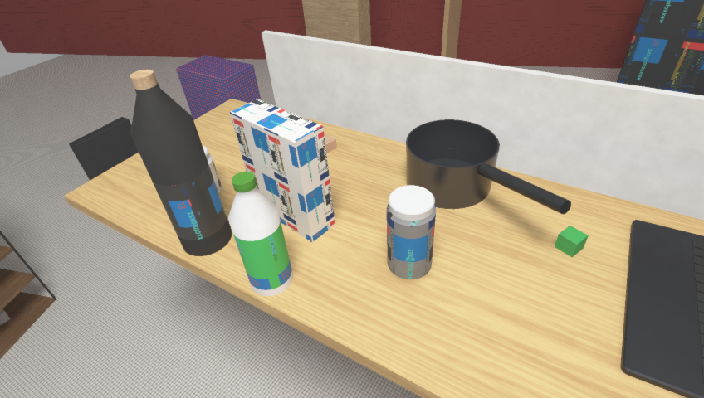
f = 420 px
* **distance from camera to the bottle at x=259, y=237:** 57.0 cm
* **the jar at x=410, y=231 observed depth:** 58.3 cm
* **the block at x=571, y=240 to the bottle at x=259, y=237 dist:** 47.7 cm
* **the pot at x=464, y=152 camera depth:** 87.3 cm
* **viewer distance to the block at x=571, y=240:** 65.4 cm
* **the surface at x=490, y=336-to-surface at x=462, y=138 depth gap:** 28.5 cm
